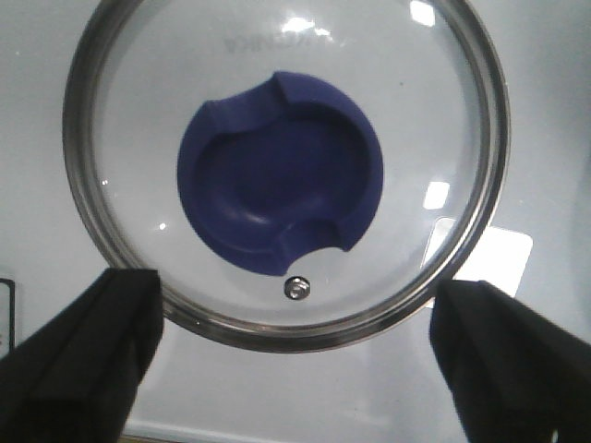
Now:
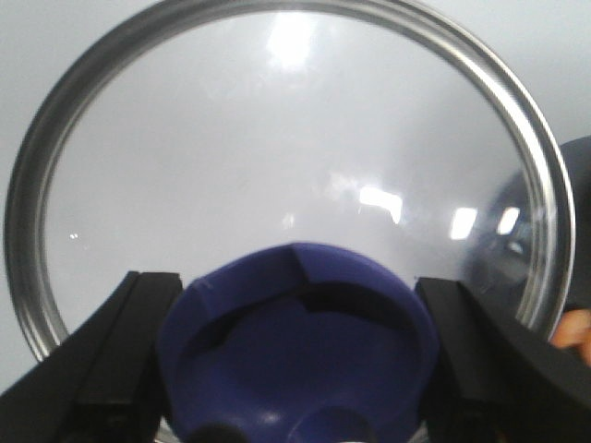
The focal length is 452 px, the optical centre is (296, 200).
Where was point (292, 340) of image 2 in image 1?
moved
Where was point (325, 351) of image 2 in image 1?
moved
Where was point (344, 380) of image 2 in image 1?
moved
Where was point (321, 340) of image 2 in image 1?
moved
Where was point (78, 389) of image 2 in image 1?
on the gripper
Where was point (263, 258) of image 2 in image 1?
on the gripper
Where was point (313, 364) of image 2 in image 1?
moved
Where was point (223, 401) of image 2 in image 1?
moved
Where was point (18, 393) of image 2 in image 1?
on the gripper
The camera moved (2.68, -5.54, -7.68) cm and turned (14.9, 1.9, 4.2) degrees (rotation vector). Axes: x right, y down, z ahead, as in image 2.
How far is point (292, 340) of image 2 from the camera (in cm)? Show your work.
Same point in image 1: it moved, so can't triangulate
Depth ≈ 8.9 cm
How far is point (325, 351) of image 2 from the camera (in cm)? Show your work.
Same point in image 1: it moved, so can't triangulate
Depth ≈ 8.9 cm
